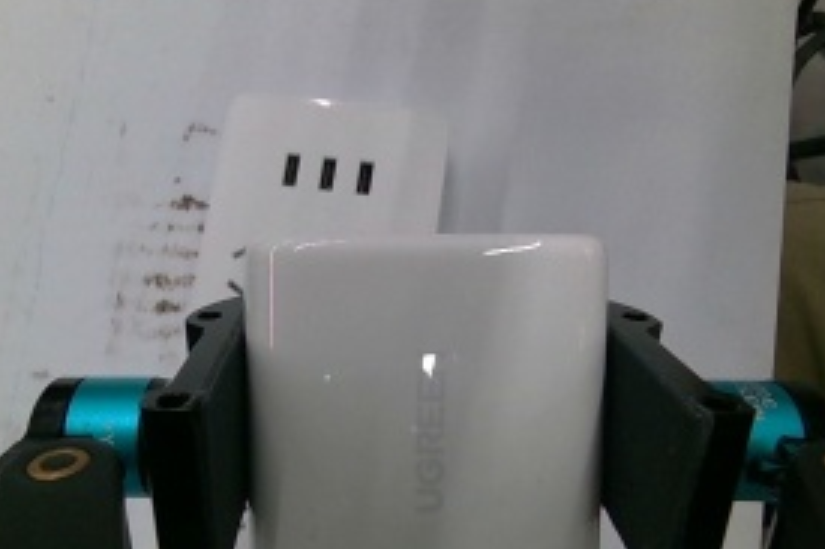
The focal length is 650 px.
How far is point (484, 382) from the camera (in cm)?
7.4
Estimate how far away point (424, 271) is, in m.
0.074
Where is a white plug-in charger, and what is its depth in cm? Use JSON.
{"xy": [424, 337], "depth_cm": 7.4}
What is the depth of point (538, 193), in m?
0.264
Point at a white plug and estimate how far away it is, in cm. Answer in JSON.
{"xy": [331, 166], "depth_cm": 24.3}
